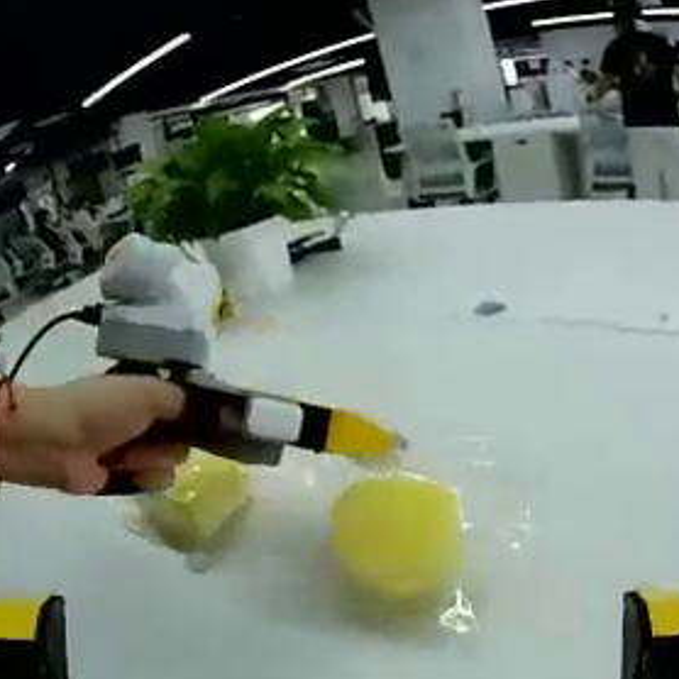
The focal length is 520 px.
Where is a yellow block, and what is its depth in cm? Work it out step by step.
Pixel: (396, 519)
Edges: (333, 538), (460, 538)
Apparent size = 460 − 333 = 127 px
Actual size ≈ 7.3 cm
Depth = focal length × actual size / apparent size = 520 × 7.3 / 127 = 29.9 cm
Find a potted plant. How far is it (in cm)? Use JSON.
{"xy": [184, 194], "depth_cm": 78.7}
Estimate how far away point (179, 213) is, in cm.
81.5
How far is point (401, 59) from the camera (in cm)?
482.2
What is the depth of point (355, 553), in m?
0.28
